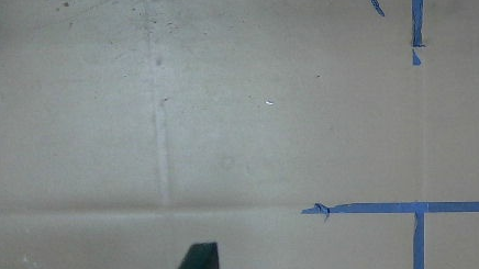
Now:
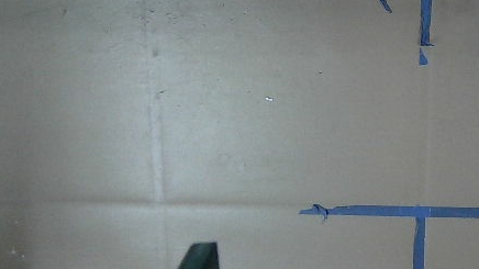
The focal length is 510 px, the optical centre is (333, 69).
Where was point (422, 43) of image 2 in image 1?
[415, 44]
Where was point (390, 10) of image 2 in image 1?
[383, 13]
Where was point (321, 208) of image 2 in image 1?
[322, 207]
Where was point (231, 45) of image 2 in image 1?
[231, 52]
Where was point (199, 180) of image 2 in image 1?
[204, 184]
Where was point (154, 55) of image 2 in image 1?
[157, 64]
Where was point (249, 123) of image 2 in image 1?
[251, 127]
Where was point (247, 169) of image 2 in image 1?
[250, 171]
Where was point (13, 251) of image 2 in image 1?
[25, 259]
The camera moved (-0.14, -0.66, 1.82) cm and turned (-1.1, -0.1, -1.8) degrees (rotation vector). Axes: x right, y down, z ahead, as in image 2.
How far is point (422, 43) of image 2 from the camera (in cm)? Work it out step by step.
Same point in image 1: (415, 44)
Lens distortion: small
With the camera's turn undone = (415, 44) rotated by (1.1, 0.1, 1.8) degrees = (417, 37)
Parallax in y = 37 - 43 = -6 px, too small to triangulate
Depth by eye ~ 44.9 cm
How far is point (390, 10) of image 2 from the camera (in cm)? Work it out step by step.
Same point in image 1: (383, 13)
Lens distortion: small
With the camera's turn undone = (383, 13) rotated by (1.1, 0.1, 1.8) degrees = (386, 5)
Parallax in y = 5 - 10 = -5 px, too small to triangulate
Depth by eye ~ 44.5 cm
